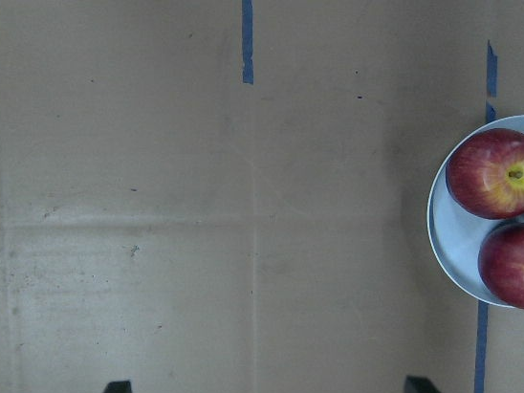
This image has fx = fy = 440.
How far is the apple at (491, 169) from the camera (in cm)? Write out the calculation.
Actual size ≈ 7.5 cm
Edges: (491, 129), (491, 218)
Apparent size = 218 − 129 = 89 px
Depth = focal length × actual size ÷ apparent size = 440 × 7.5 ÷ 89 = 37.1 cm
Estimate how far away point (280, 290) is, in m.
0.446
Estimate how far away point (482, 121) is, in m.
0.424
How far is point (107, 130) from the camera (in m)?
0.434
